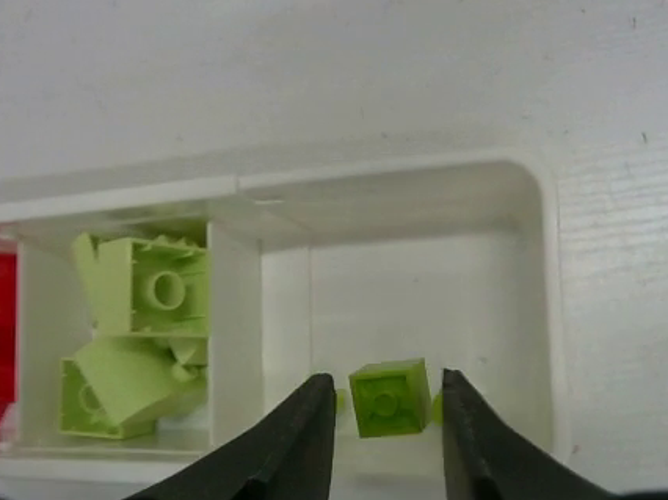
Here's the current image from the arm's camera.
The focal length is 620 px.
the white three-compartment tray at (355, 265) offset from fingertips along pointing direction:
0.091 m
the bright green brick at (391, 394) lateral offset from jaws:
0.001 m right
L/R offset from the fingertips to the white three-compartment tray at (355, 265):
0.016 m left
